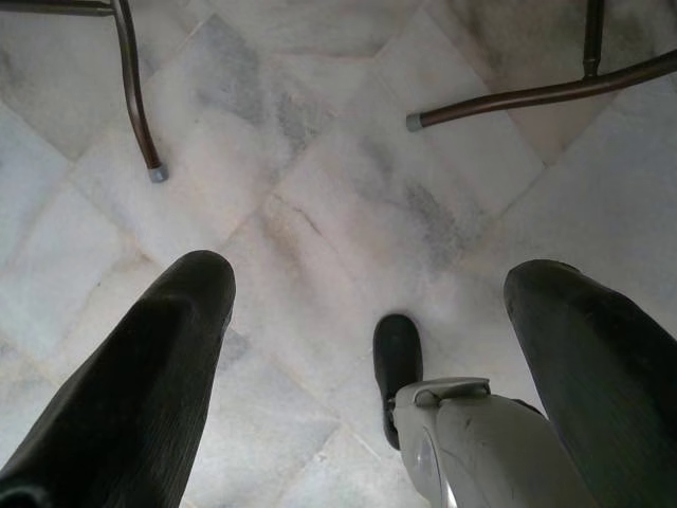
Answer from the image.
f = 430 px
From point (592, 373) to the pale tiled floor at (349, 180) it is 593 mm.
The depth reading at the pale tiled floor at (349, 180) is 649 mm.
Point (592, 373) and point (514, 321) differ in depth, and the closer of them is point (592, 373).
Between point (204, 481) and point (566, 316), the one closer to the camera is point (566, 316).
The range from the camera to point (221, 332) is 92 mm.
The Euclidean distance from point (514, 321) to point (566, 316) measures 23 mm.
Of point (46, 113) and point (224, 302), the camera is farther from point (46, 113).
